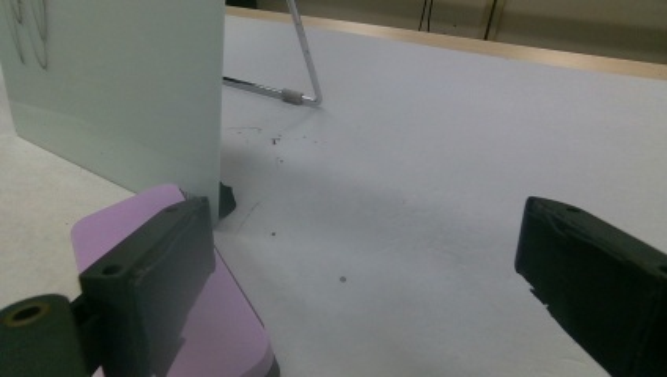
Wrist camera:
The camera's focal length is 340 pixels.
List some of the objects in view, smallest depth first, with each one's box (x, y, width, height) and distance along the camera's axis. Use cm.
purple eraser: [71, 185, 207, 192], 11.6 cm
small whiteboard: [0, 0, 223, 218], 18.9 cm

